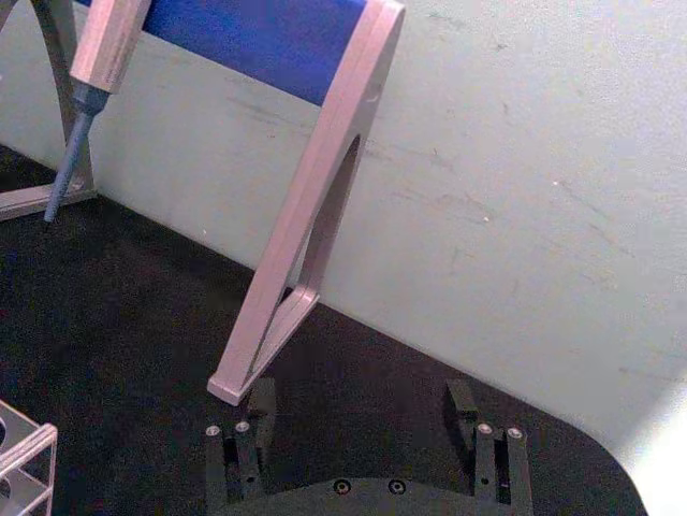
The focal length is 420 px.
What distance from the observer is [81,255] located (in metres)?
0.379

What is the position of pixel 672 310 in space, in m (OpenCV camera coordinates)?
(0.287, 0.045, 0.363)

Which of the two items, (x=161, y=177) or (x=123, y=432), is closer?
(x=123, y=432)

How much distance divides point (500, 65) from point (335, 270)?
0.776 feet

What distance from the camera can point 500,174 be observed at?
1.196 ft

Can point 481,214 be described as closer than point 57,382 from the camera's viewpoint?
No

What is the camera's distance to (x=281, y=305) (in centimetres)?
39.5

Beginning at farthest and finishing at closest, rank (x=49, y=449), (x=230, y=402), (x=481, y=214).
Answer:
(x=481, y=214), (x=230, y=402), (x=49, y=449)

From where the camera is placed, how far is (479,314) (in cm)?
41.2

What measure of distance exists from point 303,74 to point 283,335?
0.209 m

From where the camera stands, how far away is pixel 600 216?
354 millimetres

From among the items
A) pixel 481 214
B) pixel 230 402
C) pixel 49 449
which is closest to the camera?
pixel 49 449

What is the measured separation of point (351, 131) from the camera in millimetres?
263

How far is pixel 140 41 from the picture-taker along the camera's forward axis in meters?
0.416

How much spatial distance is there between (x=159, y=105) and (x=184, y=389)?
0.968ft

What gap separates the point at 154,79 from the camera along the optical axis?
0.424 metres

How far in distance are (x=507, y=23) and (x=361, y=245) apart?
22.4 centimetres

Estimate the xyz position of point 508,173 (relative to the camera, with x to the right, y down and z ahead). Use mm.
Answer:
(144, -73, 362)

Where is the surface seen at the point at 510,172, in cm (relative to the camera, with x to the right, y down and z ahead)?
(14.5, -7.4, 36.2)

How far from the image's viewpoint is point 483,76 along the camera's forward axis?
343 mm

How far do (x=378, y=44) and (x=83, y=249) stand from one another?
0.317 meters

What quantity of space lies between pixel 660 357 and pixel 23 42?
718 mm
